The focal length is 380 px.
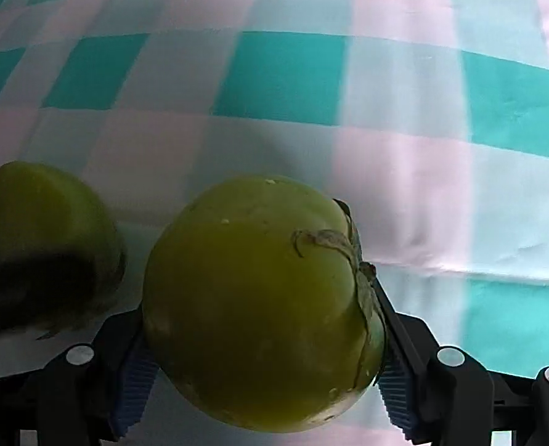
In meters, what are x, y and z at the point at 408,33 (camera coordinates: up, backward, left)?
(0.098, -0.174, -0.072)

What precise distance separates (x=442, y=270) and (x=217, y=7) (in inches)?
7.38

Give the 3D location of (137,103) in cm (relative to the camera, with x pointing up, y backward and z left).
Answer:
(6.1, -18.0, 7.1)

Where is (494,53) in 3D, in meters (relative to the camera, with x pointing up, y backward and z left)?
(0.087, -0.163, -0.119)

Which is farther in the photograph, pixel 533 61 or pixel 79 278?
pixel 533 61

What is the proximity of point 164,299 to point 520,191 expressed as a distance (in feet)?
0.48

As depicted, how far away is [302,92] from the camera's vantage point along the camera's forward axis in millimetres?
168

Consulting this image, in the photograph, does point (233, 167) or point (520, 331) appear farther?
point (233, 167)

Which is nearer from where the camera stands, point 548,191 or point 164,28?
point 548,191

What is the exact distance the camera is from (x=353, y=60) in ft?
0.56

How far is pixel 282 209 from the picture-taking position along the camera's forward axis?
89 millimetres

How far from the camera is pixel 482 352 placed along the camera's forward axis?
0.400 ft

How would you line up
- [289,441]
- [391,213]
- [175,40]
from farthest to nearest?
[175,40] → [391,213] → [289,441]

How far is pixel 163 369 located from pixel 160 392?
5.3 centimetres

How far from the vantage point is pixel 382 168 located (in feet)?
0.50

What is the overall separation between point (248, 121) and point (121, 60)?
94 millimetres

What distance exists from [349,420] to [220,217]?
8.9cm

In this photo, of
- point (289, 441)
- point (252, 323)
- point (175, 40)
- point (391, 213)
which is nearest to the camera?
point (252, 323)

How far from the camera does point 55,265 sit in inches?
3.53

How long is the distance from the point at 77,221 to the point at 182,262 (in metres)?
0.04

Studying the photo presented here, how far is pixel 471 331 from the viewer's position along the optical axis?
0.12m

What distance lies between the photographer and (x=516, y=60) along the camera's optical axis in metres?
0.16

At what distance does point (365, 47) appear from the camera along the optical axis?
0.568 ft
